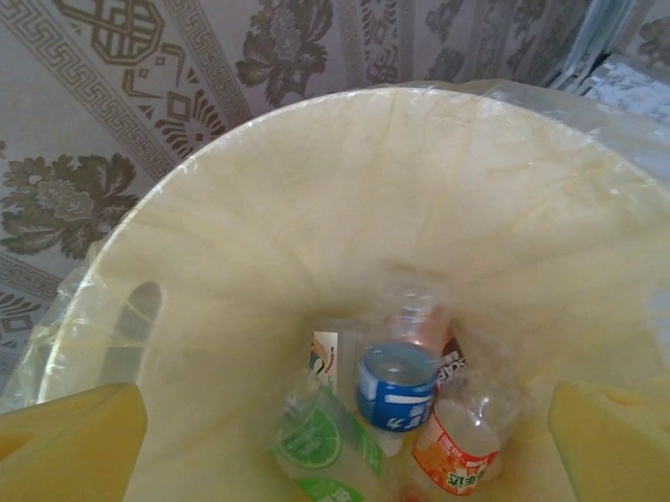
- distance camera the spot at pixel (559, 337)
Give it in millimetres. Roughly is fine. Say it as you would aloud.
- two hundred forty-six millimetres
- distance camera the spot at pixel (170, 47)
Give it in millimetres. Roughly is fine. Say it as you would aloud.
- one hundred eighty-one millimetres
- distance camera the spot at pixel (612, 469)
Give it in millimetres. Roughly is fine. Say it as you would aloud.
- seventy-four millimetres
- distance camera the spot at pixel (13, 290)
Give it in millimetres. Roughly is fine. Say it as you would aloud.
- two hundred five millimetres
- distance camera the spot at pixel (250, 207)
Give it in millimetres. Roughly is fine. Say it as you would aloud.
- two hundred twenty-six millimetres
- distance camera the spot at pixel (148, 99)
Give it in millimetres. Roughly is fine. Say it as you would aloud.
- one hundred ninety millimetres
- Estimate the camera's range to the spot at pixel (250, 214). Give it in millimetres. Roughly is fine. Say it as you would aloud.
- two hundred thirty millimetres
- Estimate the true distance between the spot at pixel (250, 207) and the spot at pixel (559, 337). Give it in millimetres. Roughly is fine. Say it as you would aloud.
- one hundred ninety-nine millimetres
